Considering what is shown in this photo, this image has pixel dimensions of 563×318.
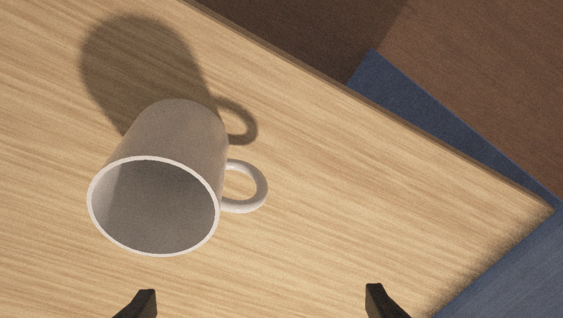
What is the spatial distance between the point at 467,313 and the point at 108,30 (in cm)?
50.4

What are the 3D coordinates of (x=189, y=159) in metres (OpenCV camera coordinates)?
(-0.060, 0.001, 0.230)

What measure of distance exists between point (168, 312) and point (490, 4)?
44.81 inches

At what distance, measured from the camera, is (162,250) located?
0.262m

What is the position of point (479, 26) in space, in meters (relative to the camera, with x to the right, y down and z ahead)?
(0.590, -0.396, 1.042)

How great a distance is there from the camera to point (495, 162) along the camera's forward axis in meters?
0.496

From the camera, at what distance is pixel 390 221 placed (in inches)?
15.35

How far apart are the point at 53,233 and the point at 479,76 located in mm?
1206

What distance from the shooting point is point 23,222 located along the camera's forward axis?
359 mm

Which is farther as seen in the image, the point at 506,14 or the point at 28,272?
the point at 506,14

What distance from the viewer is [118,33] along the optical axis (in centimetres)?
27.3

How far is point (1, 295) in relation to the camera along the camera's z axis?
0.411m

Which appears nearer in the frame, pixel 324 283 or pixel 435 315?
pixel 324 283

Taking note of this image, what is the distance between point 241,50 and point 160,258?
254 millimetres

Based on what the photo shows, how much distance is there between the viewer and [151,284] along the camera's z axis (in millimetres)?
417

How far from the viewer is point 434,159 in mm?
351

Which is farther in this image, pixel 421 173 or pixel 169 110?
pixel 421 173
